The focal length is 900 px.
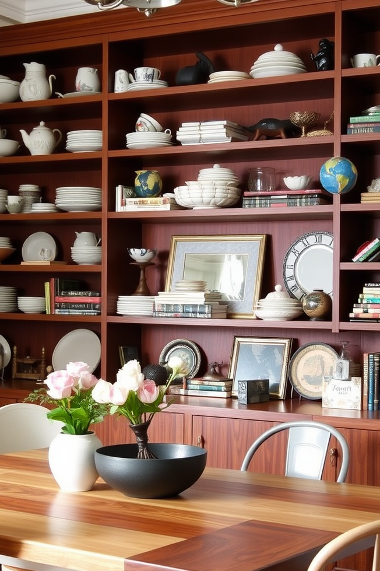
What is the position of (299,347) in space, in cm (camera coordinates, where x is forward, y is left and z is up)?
(412, -50, -29)

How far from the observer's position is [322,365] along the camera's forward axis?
402 centimetres

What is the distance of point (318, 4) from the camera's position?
3835 millimetres

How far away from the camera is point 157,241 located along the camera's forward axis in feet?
15.1

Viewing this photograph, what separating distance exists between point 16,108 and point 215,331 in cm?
152

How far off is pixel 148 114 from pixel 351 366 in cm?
171

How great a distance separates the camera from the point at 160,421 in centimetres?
392

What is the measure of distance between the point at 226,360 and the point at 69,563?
8.65 feet

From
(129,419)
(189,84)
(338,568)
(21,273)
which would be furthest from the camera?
(21,273)

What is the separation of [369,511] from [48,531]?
79 cm

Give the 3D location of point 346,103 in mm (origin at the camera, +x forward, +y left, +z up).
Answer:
(3871, -663, 769)

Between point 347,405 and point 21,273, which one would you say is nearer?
point 347,405

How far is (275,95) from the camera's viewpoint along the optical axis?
4182 millimetres

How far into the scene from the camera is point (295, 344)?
13.9 ft

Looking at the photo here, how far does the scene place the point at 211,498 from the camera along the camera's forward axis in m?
2.32

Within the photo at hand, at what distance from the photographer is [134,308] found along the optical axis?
432cm

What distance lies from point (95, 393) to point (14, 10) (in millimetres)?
3263

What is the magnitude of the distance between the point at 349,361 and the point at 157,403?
161cm

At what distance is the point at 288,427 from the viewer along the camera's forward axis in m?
3.07

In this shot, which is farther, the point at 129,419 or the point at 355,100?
the point at 355,100

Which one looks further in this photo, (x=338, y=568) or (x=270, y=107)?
(x=270, y=107)

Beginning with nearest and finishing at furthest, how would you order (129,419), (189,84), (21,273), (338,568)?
(129,419) → (338,568) → (189,84) → (21,273)

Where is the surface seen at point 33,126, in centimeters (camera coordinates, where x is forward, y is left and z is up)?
(501, 86, 87)
